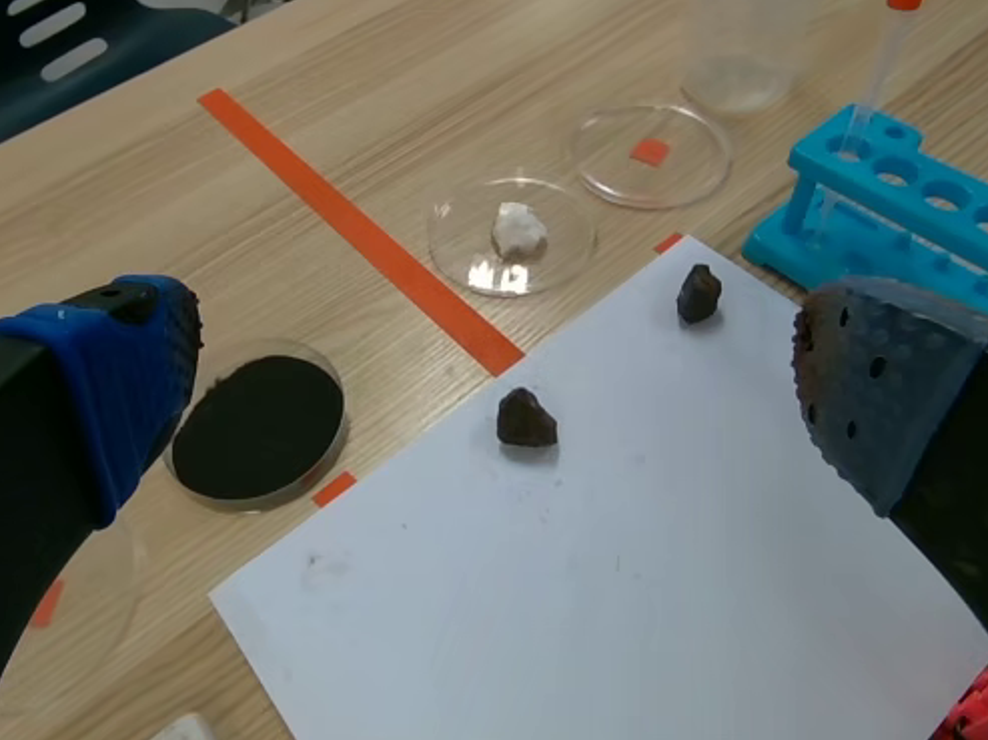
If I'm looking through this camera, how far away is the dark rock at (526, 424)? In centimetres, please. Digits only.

34.2

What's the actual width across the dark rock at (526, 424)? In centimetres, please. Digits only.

2.3

